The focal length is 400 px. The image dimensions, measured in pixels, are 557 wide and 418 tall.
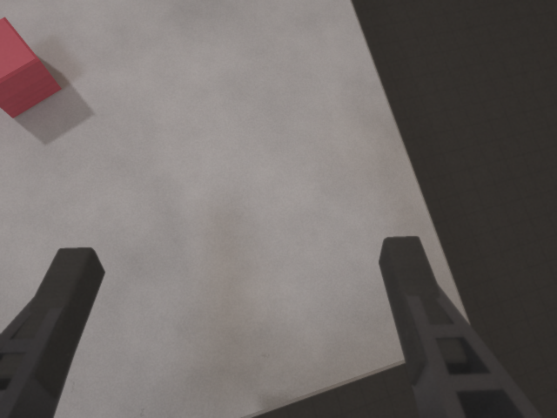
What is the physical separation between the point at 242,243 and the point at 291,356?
2.13 inches

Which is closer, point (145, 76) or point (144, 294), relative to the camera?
point (144, 294)

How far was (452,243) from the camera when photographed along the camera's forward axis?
1.007 meters

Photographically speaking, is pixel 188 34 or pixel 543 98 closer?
pixel 188 34

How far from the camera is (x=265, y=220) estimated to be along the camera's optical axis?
187 millimetres

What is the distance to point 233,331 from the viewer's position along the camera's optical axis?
0.174m

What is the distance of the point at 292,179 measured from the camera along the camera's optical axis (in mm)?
194

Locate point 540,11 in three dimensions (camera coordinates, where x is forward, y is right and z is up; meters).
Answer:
(1.215, 0.795, 0.598)

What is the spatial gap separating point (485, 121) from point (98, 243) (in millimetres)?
1158

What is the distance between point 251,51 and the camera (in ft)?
0.676

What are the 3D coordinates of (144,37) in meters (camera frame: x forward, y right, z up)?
(0.200, -0.067, 0.085)

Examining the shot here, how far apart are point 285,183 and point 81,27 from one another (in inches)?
4.96

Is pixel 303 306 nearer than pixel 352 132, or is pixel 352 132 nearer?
pixel 303 306

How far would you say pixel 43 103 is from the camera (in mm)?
186

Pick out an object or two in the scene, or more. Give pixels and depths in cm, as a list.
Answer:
- block (21,73): 16.4 cm

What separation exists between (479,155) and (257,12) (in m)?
1.025

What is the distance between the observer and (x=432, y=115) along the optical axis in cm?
108.3

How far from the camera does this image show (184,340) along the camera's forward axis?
0.171 metres
